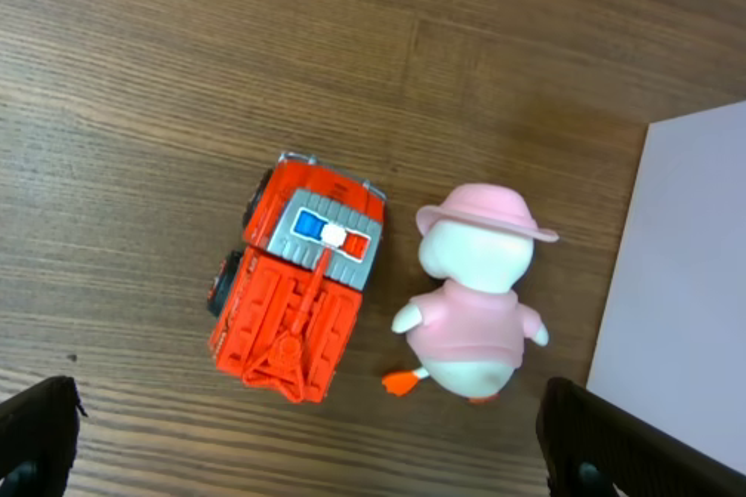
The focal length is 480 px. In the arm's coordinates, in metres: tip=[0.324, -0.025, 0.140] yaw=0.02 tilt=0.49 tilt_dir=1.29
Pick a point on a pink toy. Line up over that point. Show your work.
Pink toy: pixel (466, 324)
Going straight down, the gripper lands at: (272, 323)
Gap right in the image: about 0.091 m
Gap up in the image: about -0.007 m
Image right, in the arm's axes = (cos(yaw), sin(yaw)) = (cos(0.02), sin(0.02)) = (1.000, 0.020)
Image up, in the arm's axes = (-sin(yaw), cos(yaw)) = (-0.020, 1.000)
Move = gap right * image right + gap up * image up = 0.091 * (1.000, 0.020) + (-0.007) * (-0.020, 1.000) = (0.091, -0.005) m
New position = tip + move = (0.324, -0.025) + (0.091, -0.005) = (0.415, -0.030) m
Distance to move = sqrt(0.091^2 + (-0.005)^2) = 0.091 m
Lined up before the move (within 0.02 m)? 0.091 >= 0.02, so no
